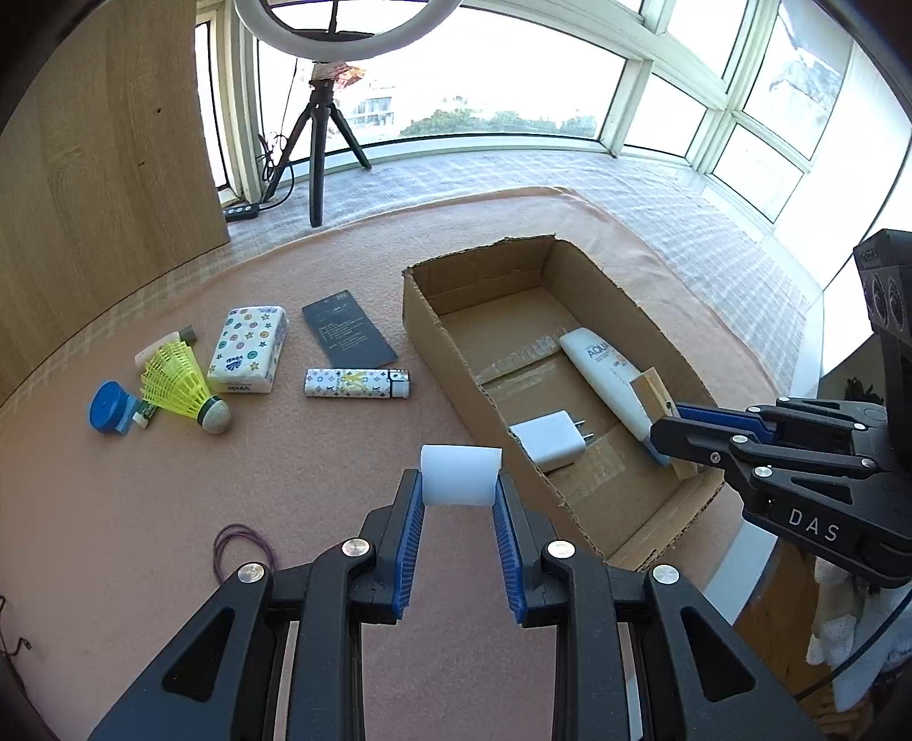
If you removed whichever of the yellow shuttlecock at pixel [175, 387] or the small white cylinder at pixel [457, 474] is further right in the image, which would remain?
The yellow shuttlecock.
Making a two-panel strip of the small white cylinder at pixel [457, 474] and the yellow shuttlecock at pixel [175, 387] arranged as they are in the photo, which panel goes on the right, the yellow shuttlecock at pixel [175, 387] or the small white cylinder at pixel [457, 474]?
The small white cylinder.
